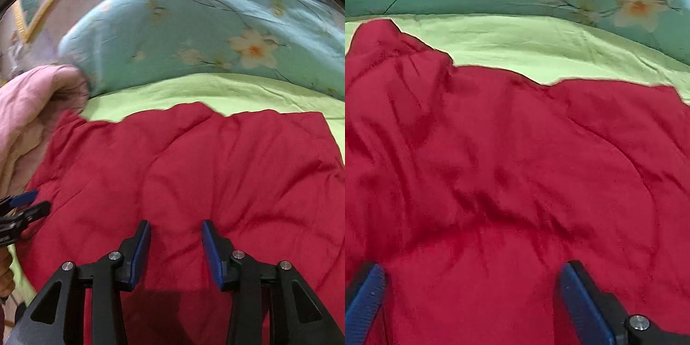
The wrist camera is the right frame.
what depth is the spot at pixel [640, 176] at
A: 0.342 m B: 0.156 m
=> B: 0.156 m
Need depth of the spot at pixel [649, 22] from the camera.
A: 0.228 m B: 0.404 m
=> B: 0.404 m
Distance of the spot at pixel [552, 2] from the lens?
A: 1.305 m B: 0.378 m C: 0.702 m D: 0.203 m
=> B: 0.378 m
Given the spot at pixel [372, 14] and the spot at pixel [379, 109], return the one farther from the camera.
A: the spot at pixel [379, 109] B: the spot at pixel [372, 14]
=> B: the spot at pixel [372, 14]
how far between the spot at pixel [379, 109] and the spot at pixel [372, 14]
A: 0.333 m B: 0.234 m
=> A: 0.333 m
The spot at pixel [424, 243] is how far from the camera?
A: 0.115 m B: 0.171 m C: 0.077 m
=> A: 0.115 m
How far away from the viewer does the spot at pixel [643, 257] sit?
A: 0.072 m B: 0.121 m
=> B: 0.121 m
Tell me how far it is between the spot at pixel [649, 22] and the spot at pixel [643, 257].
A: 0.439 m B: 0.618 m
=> A: 0.439 m
